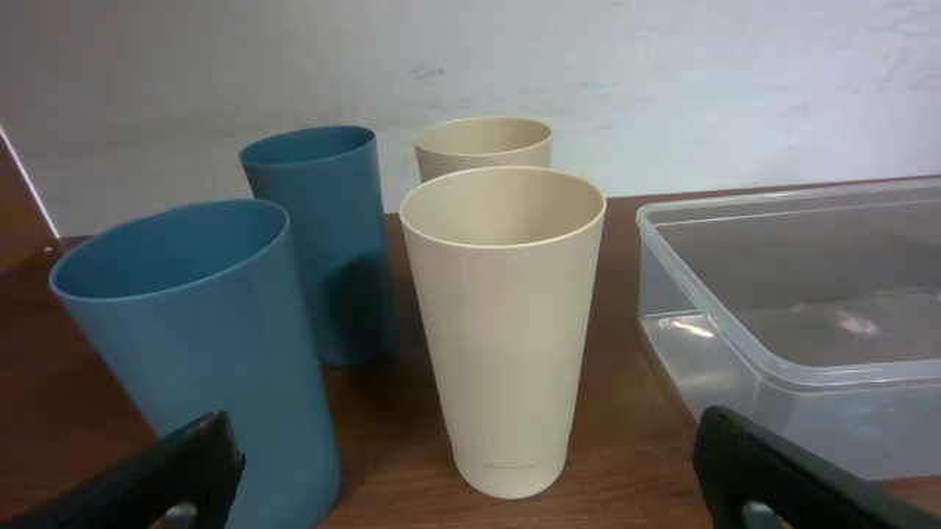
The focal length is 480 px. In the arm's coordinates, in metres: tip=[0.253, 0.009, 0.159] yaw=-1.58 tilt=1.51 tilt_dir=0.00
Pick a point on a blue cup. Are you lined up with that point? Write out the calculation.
Blue cup: pixel (312, 166)
Spot straight below the gripper: below the picture
Offset right in the picture ≈ -0.095 m
Offset up in the picture ≈ 0.207 m
Picture right, in the arm's axes = (cos(yaw), sin(yaw)) = (cos(-1.58), sin(-1.58)) = (-0.009, -1.000)
Picture up, in the arm's axes = (-sin(yaw), cos(yaw)) = (1.000, -0.009)
Move = offset right * picture right + offset up * picture up = -0.095 * (-0.009, -1.000) + 0.207 * (1.000, -0.009) = (0.208, 0.093) m
New position = tip + move = (0.253, 0.009) + (0.208, 0.093) = (0.461, 0.102) m
Distance to move = sqrt(0.208^2 + 0.093^2) = 0.228 m
Lined up (within 0.02 m)? 0.228 >= 0.02, so no
